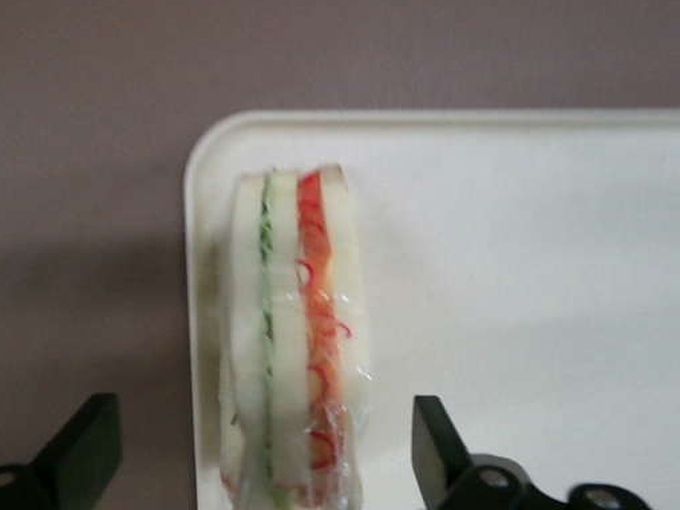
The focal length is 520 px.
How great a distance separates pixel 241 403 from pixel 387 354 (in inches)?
3.92

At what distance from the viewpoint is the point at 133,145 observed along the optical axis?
0.23 meters

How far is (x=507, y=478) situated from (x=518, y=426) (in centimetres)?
17.6

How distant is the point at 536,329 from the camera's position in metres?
0.27

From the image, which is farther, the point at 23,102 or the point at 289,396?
the point at 23,102

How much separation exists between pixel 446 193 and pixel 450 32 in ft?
0.25

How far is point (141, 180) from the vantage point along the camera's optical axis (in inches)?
9.31

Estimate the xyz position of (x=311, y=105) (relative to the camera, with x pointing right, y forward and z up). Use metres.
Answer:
(-0.014, 0.241, 0.070)

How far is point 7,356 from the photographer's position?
0.24 metres

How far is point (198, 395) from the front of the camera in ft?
0.81

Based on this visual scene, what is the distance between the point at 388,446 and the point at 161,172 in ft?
0.57

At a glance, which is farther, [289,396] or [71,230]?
[71,230]

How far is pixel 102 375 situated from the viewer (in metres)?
0.24

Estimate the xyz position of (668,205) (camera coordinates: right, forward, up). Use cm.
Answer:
(16.3, 26.6, 2.5)

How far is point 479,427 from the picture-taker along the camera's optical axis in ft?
0.88

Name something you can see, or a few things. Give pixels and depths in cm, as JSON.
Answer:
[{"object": "tray", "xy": [546, 273], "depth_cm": 26.2}, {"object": "brown counter", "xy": [26, 178], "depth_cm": 23.0}, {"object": "sandwich", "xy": [293, 364], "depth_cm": 17.7}]

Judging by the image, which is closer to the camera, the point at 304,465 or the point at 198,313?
the point at 304,465

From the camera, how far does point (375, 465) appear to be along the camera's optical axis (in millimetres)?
263
